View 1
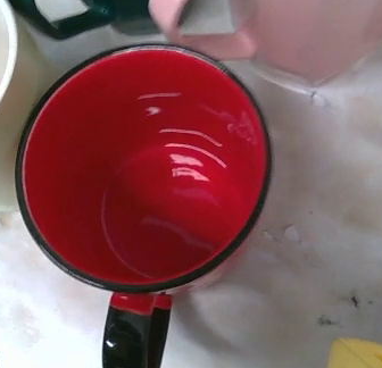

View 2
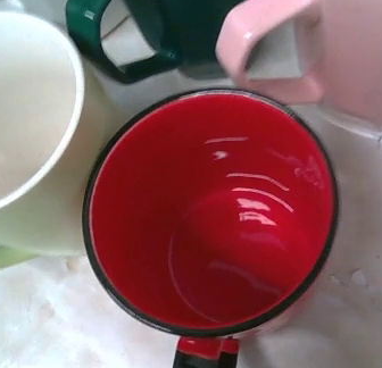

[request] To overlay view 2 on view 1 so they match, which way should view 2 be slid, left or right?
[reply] Left
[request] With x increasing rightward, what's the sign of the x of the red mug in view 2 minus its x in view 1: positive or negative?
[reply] Positive
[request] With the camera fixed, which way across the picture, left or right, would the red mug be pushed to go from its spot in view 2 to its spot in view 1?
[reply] Left
